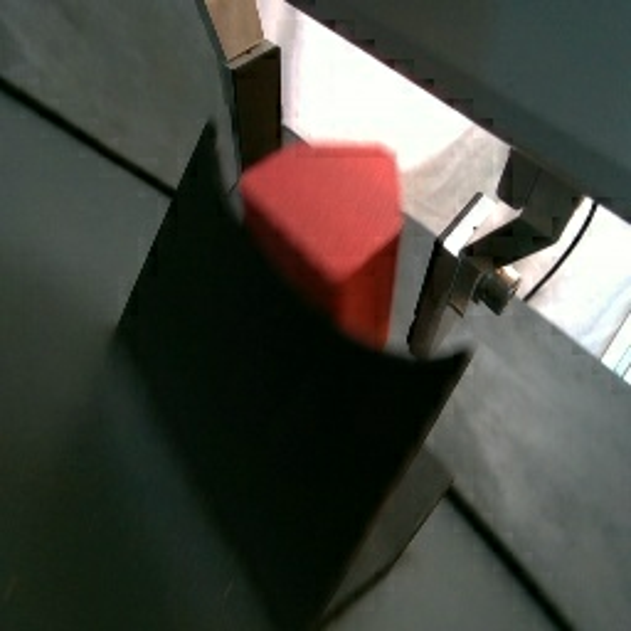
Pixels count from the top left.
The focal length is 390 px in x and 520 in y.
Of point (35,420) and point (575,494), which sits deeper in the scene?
That's point (575,494).
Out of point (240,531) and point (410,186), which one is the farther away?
Point (410,186), it's more distant.
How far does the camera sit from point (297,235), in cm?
Somewhere near 12 centimeters.
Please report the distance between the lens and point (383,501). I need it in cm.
The camera is 10 centimeters from point (383,501).
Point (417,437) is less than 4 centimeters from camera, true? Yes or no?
No
